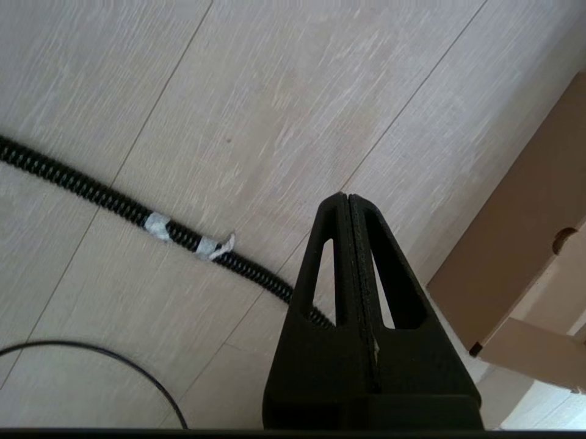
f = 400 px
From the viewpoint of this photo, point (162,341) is 503 mm away.
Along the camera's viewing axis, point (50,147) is 380 mm out.
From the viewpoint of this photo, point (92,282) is 453 mm away.
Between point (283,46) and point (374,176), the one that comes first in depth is point (283,46).
